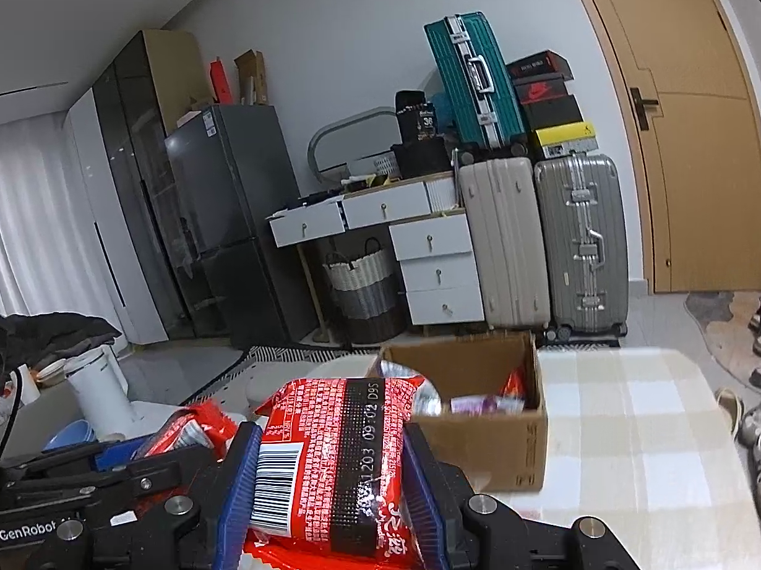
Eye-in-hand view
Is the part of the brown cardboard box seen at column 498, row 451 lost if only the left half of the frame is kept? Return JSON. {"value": "yes"}
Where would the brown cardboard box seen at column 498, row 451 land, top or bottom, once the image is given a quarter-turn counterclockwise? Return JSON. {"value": "top"}
